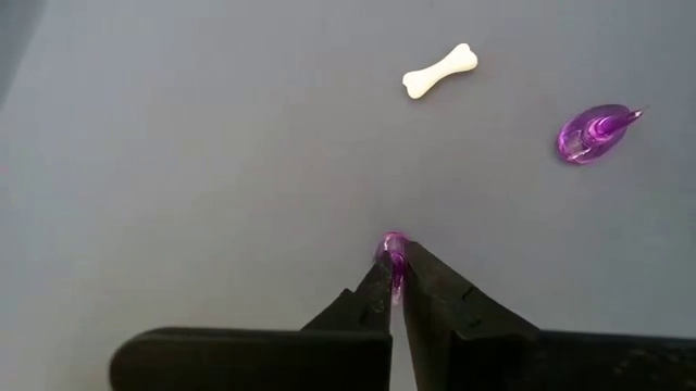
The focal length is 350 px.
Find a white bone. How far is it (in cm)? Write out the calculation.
Position in the image: (439, 72)
Edge pixels: (405, 89), (473, 52)
Size in pixels = √((473 - 405)² + (89 - 52)²) = 77 px
Real size ≈ 2.5 cm
Depth = focal length · real size / size in pixels = 350 · 2.5 / 77 = 11.4 cm
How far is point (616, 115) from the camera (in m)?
0.11
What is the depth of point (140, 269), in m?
0.14
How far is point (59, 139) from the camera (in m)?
0.14
